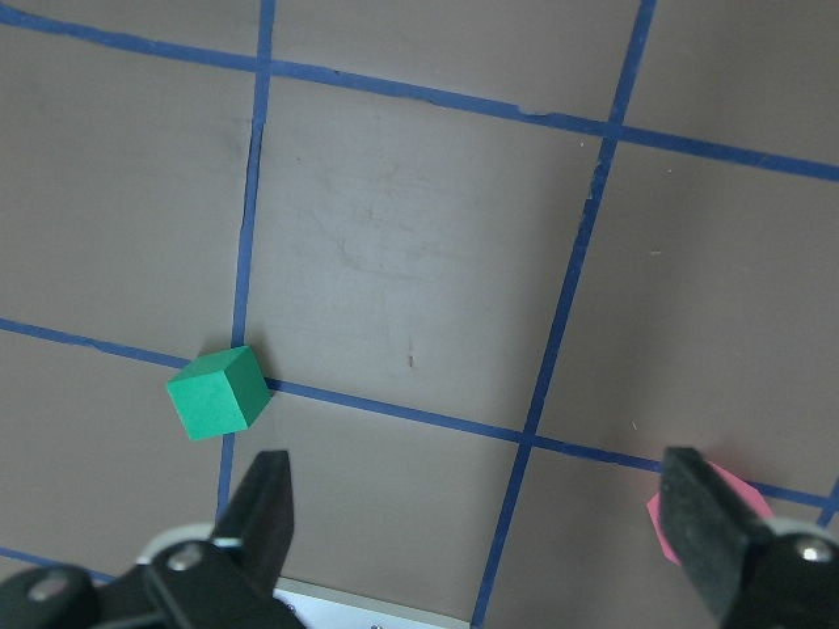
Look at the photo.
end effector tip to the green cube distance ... 13.0 in
